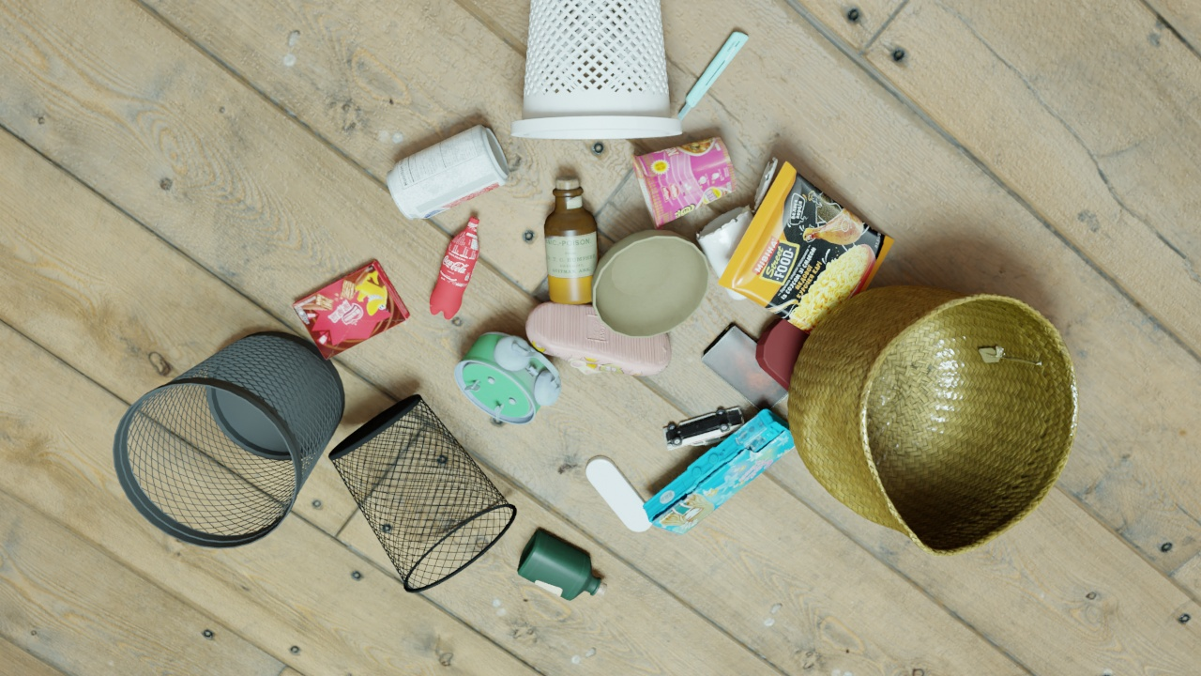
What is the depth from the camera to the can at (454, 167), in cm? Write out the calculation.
Opposite edges: (393, 198), (502, 149)
Actual size parallel to the image plane: about 14.8 cm
Size in pixels = sqrt((502 - 393)^2 + (198 - 149)^2) = 120 px
Focal length: about 860 px
Depth = focal length * actual size / size in pixels = 860 * 14.8 / 120 = 106.1 cm
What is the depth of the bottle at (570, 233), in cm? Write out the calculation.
Opposite edges: (570, 177), (570, 304)
Actual size parallel to the image plane: about 16.2 cm
Size in pixels = 304 - 177 = 127 px
Depth = focal length * actual size / size in pixels = 860 * 16.2 / 127 = 109.7 cm
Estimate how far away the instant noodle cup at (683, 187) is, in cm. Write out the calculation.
Opposite edges: (642, 194), (731, 162)
Actual size parallel to the image plane: about 11.6 cm
Size in pixels = sqrt((731 - 642)^2 + (194 - 162)^2) = 95 px
Depth = focal length * actual size / size in pixels = 860 * 11.6 / 95 = 105.0 cm
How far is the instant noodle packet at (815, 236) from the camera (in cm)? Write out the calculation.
Opposite edges: (753, 214), (871, 280)
Actual size parallel to the image plane: about 16.7 cm
Size in pixels = sqrt((871 - 753)^2 + (280 - 214)^2) = 135 px
Depth = focal length * actual size / size in pixels = 860 * 16.7 / 135 = 106.4 cm
